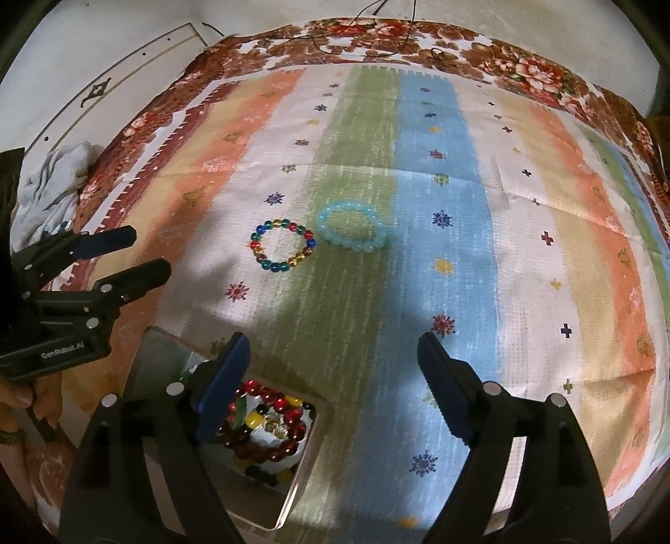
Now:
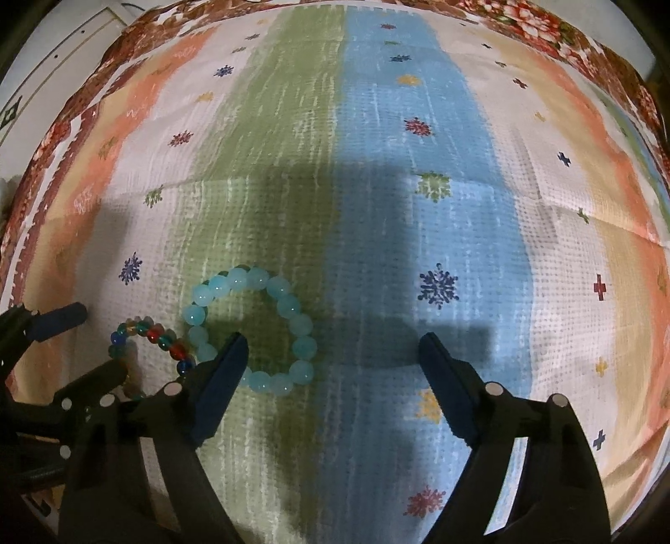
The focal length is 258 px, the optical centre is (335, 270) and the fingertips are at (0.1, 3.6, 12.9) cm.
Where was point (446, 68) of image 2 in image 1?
[458, 122]
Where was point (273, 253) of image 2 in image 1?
[365, 198]
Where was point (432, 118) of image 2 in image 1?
[445, 151]
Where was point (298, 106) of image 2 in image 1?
[373, 138]
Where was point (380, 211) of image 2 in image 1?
[415, 187]
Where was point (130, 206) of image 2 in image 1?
[267, 171]
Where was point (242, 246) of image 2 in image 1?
[350, 193]
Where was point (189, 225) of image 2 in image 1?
[316, 183]
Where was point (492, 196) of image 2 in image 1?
[471, 185]
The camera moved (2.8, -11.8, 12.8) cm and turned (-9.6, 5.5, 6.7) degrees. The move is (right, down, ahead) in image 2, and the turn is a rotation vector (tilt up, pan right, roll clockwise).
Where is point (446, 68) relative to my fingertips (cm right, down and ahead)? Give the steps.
In image 1: (458, 122)
Lens distortion: too large to triangulate
Depth by eye ≈ 18.0 cm
Right of the camera ≈ 11.1 cm
Down from the camera ≈ -20.3 cm
Offset = (right, down, depth) − fingertips = (11.1, -20.3, 18.0) − (0.1, 3.6, 12.9) = (11.0, -23.9, 5.1) cm
Between the fingers? no
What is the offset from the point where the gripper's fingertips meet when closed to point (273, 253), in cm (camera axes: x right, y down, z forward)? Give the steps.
In image 1: (365, 198)
Lens distortion: small
With the camera's turn undone = (365, 198) rotated by (9.6, -5.5, -6.7) degrees = (330, 147)
Disparity in y = 147 − 253 = -106 px
Pixels from centre = 147 − 270 = -123 px
Depth = (focal length × move down − pixels from centre × move ahead) ÷ disparity = (258 × (-11.8) − (-123) × 12.8) ÷ (-106) = (-3044.4 − (-1574.4)) ÷ (-106) = -1470 ÷ (-106) = 13.9 cm
Right of the camera = (x − centre x) × depth ÷ focal length = (273 − 335) × 13.9 ÷ 258 = -3.3 cm
Down from the camera = (y − centre y) × depth ÷ focal length = (253 − 270) × 13.9 ÷ 258 = -0.9 cm
Offset = (right, down, depth) − fingertips = (-3.3, -0.9, 13.9) − (0.1, 3.6, 12.9) = (-3.4, -4.5, 1.0) cm
Between the fingers? no
